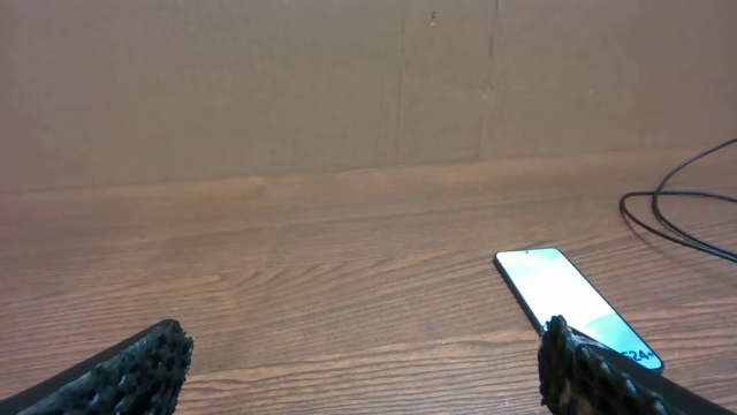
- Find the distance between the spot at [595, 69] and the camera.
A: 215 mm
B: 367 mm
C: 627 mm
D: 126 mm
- C
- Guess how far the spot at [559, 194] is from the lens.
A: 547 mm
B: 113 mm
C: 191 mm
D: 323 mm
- A
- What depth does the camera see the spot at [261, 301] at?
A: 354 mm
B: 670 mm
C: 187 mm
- A
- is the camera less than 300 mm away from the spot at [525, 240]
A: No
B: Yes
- A
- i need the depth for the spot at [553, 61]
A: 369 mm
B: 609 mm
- B
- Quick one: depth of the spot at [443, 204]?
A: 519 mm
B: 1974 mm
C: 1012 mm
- A
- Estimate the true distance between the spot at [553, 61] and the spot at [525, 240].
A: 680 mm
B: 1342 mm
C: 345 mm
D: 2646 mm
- C
